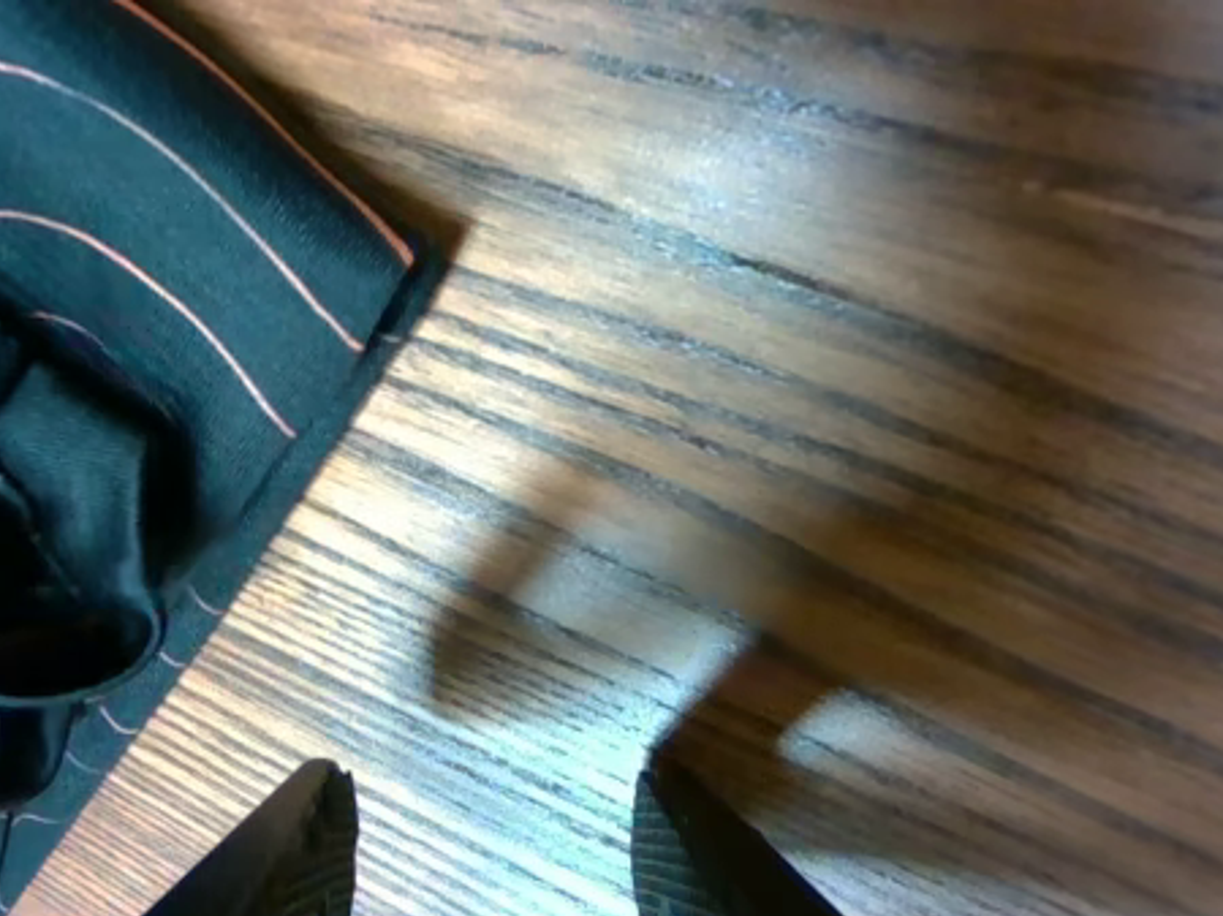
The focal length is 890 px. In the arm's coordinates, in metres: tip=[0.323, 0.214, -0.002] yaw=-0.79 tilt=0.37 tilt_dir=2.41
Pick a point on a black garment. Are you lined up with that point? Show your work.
Black garment: at (25, 303)
Where the gripper would land: (517, 757)
Offset right in the picture ~ -0.053 m
Offset up in the picture ~ 0.049 m
Picture right, in the arm's axes = (cos(yaw), sin(yaw)) = (cos(-0.79), sin(-0.79)) = (0.704, -0.710)
Picture up, in the arm's axes = (-sin(yaw), cos(yaw)) = (0.710, 0.704)
Move = offset right * picture right + offset up * picture up = -0.053 * (0.704, -0.710) + 0.049 * (0.710, 0.704) = (-0.003, 0.072) m
Target = tip + move = (0.323, 0.214) + (-0.003, 0.072) = (0.320, 0.286) m
Length of the move = sqrt((-0.003)**2 + 0.072**2) = 0.072 m
Lined up (within 0.02 m)? 0.072 >= 0.02, so no
